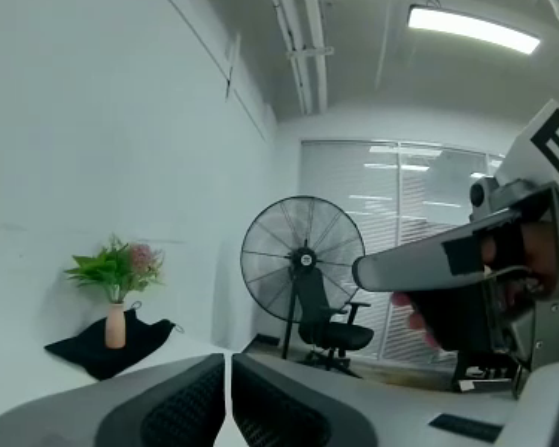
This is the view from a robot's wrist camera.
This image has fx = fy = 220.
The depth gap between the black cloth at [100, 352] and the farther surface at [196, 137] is 621 mm.
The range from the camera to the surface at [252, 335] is 2180 mm.
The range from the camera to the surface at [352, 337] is 1635 mm.
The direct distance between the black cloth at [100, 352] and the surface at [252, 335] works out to 1999 mm.
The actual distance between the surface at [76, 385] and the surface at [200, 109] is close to 1178 mm.
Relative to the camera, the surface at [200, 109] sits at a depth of 1024 mm.
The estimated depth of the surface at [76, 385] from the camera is 258 mm.
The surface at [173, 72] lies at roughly 798 mm from the camera.
